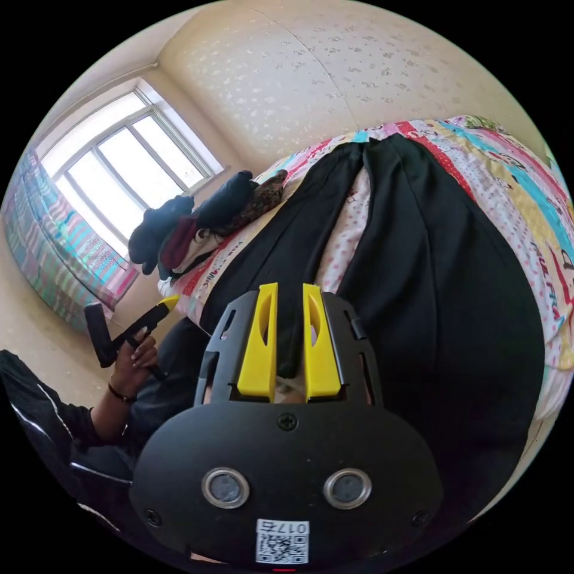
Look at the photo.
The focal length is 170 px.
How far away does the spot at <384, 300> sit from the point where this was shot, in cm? 17.2cm.
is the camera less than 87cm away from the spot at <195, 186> No.
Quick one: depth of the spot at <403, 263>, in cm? 18.4cm.
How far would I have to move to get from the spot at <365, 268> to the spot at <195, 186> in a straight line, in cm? 215.7cm.
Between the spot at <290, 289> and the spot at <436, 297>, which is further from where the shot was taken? The spot at <290, 289>.
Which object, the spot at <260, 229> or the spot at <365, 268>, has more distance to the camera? The spot at <260, 229>.
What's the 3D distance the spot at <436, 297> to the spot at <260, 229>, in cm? 47.7cm.
